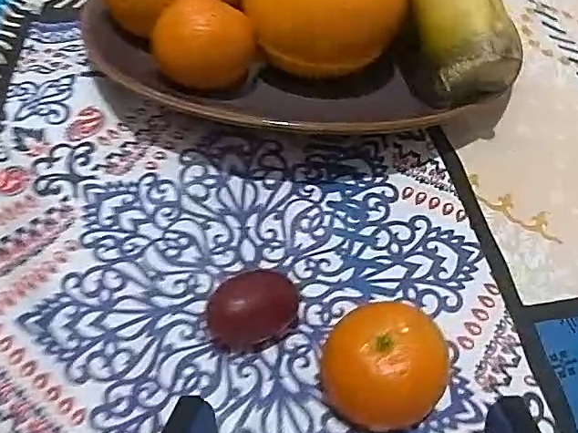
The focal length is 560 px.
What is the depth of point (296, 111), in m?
0.19
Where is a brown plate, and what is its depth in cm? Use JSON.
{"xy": [367, 102], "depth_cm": 20.5}
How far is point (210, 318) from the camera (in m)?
0.15
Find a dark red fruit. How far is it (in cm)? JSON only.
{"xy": [251, 307], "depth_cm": 15.2}
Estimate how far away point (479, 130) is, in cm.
21.7
